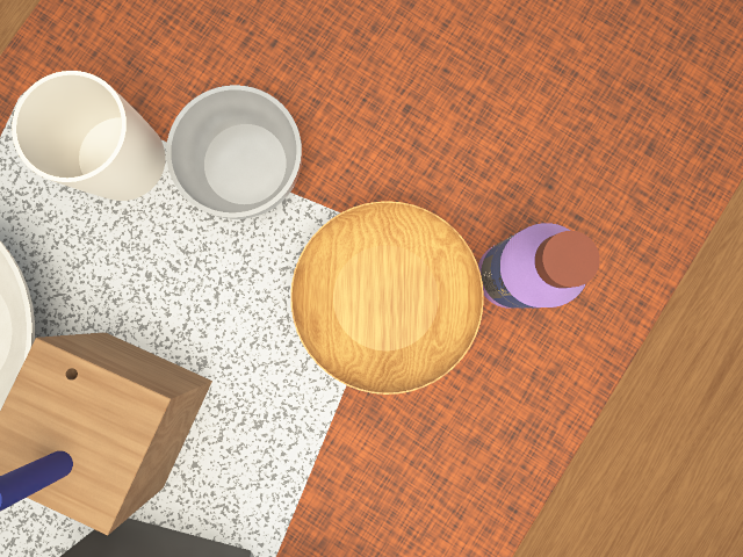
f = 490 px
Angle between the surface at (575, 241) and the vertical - 90°
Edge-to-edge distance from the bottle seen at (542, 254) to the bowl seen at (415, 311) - 0.2 inches
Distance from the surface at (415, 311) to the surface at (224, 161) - 7.2 inches
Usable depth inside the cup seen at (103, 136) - 2.4 inches
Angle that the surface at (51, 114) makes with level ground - 88°
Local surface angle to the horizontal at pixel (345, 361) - 42°
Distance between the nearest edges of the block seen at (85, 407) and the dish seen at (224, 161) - 4.4 inches
